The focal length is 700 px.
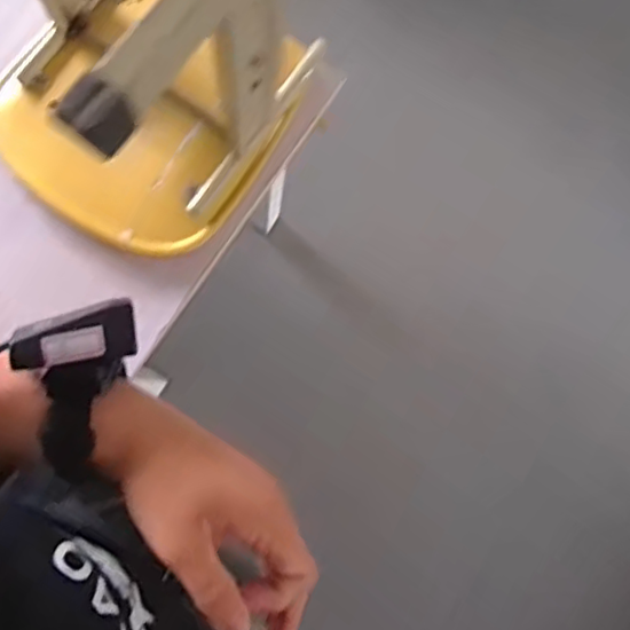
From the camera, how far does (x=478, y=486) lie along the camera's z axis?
2.163 m

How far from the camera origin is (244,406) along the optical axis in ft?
8.063

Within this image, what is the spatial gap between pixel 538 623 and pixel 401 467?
497mm

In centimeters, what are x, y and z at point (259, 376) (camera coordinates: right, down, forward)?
(-19.5, 18.9, 246.5)

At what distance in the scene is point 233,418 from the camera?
2456 millimetres

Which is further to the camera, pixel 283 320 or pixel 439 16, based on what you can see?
pixel 283 320

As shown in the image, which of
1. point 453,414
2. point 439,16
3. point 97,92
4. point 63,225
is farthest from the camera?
point 453,414

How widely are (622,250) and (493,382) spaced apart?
52.7 cm

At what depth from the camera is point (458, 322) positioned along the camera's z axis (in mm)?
2302

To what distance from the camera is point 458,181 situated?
2.274 meters

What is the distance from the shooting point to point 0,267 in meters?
0.840

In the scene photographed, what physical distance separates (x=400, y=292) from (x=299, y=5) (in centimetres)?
104.3

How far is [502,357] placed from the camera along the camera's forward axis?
2211 millimetres

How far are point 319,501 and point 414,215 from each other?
0.942 m

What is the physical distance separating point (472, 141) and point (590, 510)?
105.8 centimetres

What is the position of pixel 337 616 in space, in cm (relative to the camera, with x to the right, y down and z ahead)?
(5.1, 83.7, 228.0)

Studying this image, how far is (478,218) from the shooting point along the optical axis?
2272 mm

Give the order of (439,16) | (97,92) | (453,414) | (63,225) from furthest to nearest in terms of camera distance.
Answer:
(453,414), (439,16), (63,225), (97,92)

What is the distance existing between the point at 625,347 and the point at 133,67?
1868 millimetres

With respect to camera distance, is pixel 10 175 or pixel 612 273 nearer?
pixel 10 175

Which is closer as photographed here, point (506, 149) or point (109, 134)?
point (109, 134)

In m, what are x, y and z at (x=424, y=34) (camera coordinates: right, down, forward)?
(0.342, -0.866, 2.076)

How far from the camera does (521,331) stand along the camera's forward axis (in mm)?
2206
